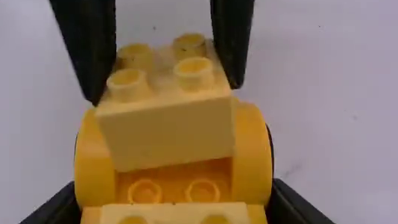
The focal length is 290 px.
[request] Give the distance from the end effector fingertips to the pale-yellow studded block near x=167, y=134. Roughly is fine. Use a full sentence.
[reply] The pale-yellow studded block near x=167, y=134 sits 3 cm from the gripper's fingertips.
